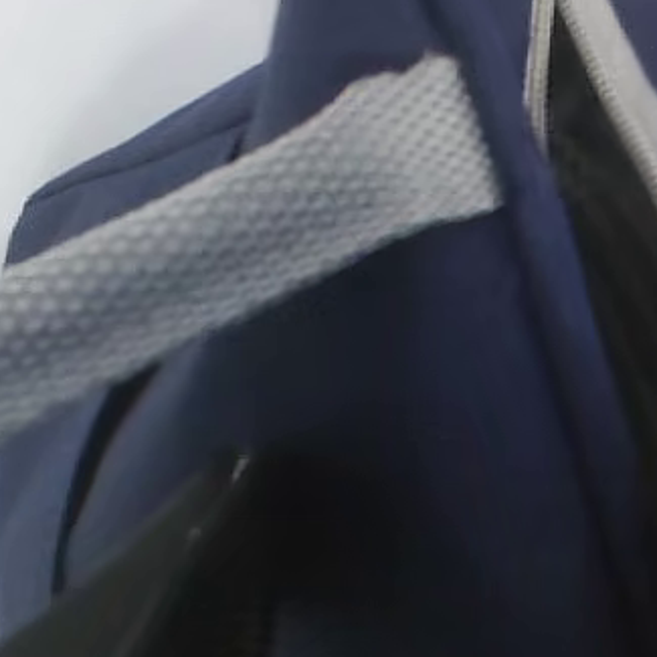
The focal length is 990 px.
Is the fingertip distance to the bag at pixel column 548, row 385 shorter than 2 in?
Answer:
yes
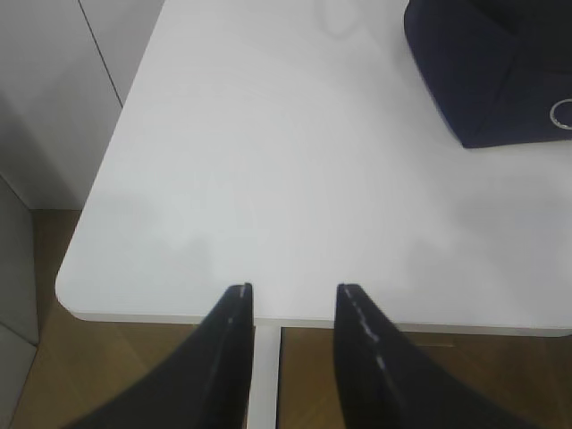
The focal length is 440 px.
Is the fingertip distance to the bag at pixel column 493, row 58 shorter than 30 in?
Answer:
yes
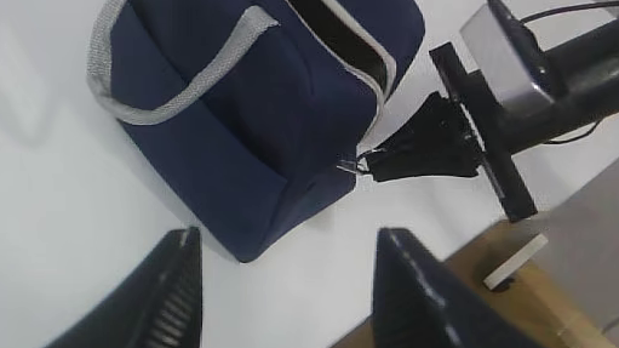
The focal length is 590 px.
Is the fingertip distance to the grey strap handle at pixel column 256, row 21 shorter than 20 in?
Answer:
yes
